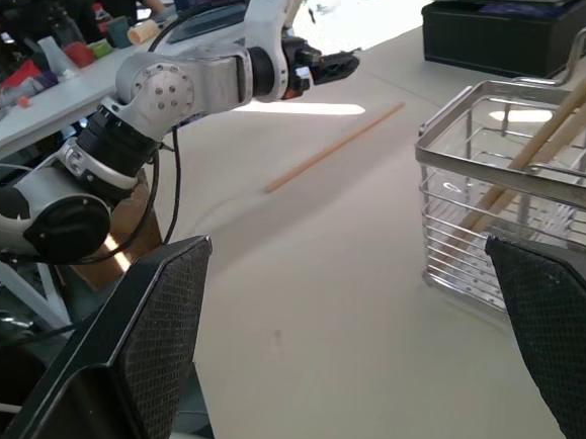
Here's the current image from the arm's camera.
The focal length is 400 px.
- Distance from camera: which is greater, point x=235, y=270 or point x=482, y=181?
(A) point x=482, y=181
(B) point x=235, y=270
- B
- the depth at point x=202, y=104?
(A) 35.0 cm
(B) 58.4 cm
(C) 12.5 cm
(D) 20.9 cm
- A
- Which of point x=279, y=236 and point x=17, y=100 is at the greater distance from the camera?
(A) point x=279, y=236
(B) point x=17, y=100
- B
